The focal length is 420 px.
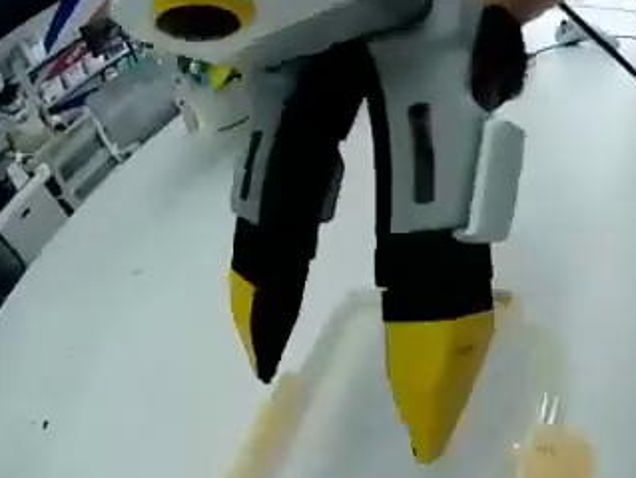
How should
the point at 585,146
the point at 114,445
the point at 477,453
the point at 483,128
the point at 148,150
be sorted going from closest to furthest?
the point at 483,128 → the point at 477,453 → the point at 114,445 → the point at 585,146 → the point at 148,150

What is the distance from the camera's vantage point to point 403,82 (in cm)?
10.7

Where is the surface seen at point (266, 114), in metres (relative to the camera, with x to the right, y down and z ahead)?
(-0.022, -0.048, 0.157)

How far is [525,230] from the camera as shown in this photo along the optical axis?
0.975ft

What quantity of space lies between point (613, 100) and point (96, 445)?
0.678 meters

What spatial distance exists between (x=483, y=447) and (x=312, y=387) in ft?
0.393

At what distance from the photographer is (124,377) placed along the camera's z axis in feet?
1.227

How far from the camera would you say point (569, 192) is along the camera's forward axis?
0.313 m

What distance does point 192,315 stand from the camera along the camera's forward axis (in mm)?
390

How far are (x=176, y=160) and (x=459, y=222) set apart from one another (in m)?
0.832

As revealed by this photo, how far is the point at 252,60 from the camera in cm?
13.8

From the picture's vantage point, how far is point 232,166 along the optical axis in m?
0.646

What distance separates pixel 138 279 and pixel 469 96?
49.5cm

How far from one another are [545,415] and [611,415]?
1.47 inches

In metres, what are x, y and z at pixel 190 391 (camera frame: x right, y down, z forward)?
(-0.108, 0.114, 0.316)

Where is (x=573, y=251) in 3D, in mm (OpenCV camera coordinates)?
(178, 3, 262)

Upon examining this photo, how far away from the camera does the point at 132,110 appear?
2320 mm

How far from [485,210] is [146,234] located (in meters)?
0.594

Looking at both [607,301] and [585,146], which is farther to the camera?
[585,146]

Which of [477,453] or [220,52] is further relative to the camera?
[477,453]

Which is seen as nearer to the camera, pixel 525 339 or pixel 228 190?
pixel 525 339

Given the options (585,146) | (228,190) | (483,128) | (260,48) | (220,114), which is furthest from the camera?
(220,114)

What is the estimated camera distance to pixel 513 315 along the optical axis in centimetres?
24.3
